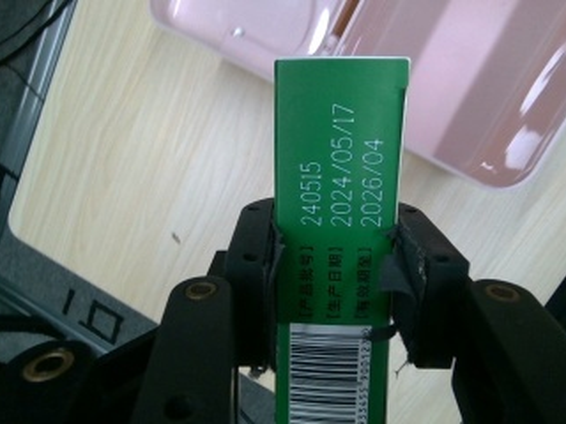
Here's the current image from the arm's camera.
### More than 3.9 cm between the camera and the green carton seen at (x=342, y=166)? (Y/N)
Y

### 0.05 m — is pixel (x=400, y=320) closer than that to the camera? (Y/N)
N

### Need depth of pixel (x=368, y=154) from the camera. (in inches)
3.4 in from the camera.

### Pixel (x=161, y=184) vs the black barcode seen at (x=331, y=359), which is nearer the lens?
The black barcode seen at (x=331, y=359) is the nearer one.

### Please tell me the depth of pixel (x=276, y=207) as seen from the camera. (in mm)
Pixel (x=276, y=207) sits about 92 mm away.

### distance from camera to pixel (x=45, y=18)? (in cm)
About 113.6 cm.

